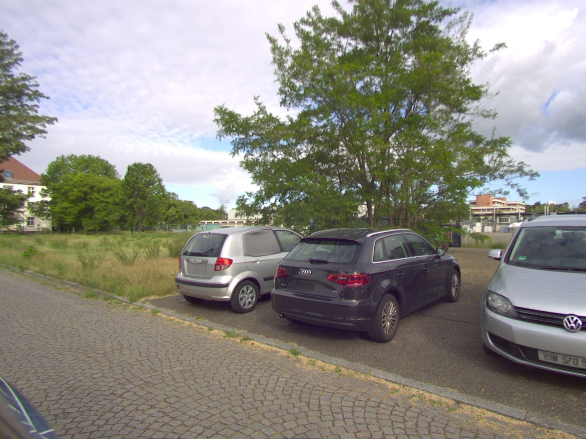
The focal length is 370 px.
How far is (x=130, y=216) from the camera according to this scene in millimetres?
56321

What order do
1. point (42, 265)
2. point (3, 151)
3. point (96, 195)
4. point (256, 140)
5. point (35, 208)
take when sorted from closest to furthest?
point (256, 140) → point (42, 265) → point (3, 151) → point (96, 195) → point (35, 208)

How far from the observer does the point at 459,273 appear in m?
6.79

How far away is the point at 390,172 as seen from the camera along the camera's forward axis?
10.7 m

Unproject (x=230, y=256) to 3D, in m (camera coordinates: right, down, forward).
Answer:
(-1.07, 0.63, 6.33)

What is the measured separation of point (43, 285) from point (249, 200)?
19.8ft

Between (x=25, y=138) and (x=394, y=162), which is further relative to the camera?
(x=25, y=138)

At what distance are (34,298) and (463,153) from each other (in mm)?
11666

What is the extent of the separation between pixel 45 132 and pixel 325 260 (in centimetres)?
6303

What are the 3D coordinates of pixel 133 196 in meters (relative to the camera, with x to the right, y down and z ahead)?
(-24.87, -3.54, 57.95)

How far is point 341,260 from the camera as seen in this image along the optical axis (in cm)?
461

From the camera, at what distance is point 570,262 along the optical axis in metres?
3.77

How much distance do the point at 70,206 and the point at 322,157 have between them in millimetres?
65494

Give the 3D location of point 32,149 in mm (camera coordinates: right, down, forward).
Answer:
(-37847, -9883, 54733)

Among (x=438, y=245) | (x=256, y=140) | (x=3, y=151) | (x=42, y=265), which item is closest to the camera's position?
(x=438, y=245)

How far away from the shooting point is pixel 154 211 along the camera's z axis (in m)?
56.4

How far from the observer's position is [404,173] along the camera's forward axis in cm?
1066

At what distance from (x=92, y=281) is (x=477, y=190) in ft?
42.3

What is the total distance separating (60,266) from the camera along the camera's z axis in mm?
12825

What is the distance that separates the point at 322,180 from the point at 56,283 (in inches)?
314

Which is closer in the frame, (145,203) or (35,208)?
(145,203)

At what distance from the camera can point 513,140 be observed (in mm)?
10524

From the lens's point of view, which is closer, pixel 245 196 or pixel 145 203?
pixel 245 196
